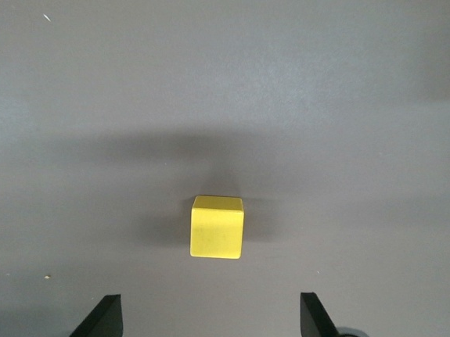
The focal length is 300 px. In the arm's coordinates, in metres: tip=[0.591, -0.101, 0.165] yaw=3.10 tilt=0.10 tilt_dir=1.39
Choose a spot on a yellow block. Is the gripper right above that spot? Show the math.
Yellow block: at (216, 215)
Where the gripper would land: (220, 220)
Error right in the image: about -0.004 m
Error up in the image: about 0.005 m
Image right, in the arm's axes = (cos(yaw), sin(yaw)) = (cos(3.10), sin(3.10)) = (-0.999, 0.042)
Image up, in the arm's axes = (-sin(yaw), cos(yaw)) = (-0.042, -0.999)
Move = error right * image right + error up * image up = -0.004 * (-0.999, 0.042) + 0.005 * (-0.042, -0.999) = (0.004, -0.005) m
Goal = tip + move = (0.591, -0.101) + (0.004, -0.005) = (0.595, -0.106) m
Distance to move = sqrt(0.004^2 + (-0.005)^2) = 0.006 m
Lined up (within 0.02 m)? 0.006 < 0.02, so yes
